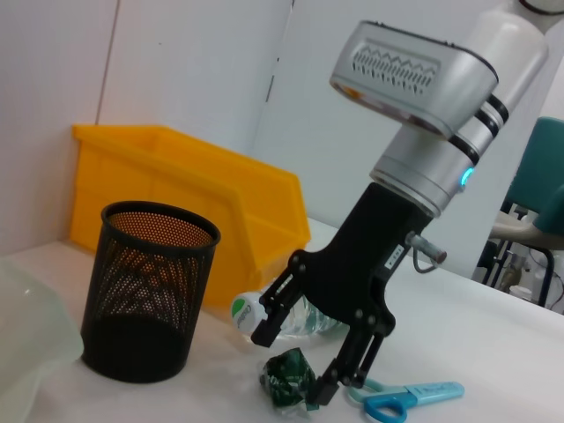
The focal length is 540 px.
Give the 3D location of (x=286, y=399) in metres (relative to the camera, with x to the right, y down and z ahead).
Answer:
(0.008, 0.130, 0.376)

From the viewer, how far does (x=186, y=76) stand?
64.3 centimetres

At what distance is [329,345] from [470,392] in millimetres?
131

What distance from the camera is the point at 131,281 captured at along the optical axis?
348 mm

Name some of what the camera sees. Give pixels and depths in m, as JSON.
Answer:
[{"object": "wad", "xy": [290, 381], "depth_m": 0.377}]

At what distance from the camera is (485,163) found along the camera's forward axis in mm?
795

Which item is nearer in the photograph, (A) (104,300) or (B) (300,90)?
(A) (104,300)

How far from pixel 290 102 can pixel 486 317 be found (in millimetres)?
440

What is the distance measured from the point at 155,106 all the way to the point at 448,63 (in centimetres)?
38.2

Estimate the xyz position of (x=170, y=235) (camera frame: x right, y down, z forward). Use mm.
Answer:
(-80, 17, 411)

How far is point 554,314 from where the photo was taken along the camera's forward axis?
0.76 m

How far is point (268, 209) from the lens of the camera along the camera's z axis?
22.88 inches

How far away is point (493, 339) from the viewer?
61.0 centimetres

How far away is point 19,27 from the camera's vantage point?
1.344 ft

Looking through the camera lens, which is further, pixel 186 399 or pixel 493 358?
pixel 493 358

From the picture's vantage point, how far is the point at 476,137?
0.37 metres

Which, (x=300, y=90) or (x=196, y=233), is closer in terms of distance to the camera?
(x=196, y=233)

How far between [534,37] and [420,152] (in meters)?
0.11
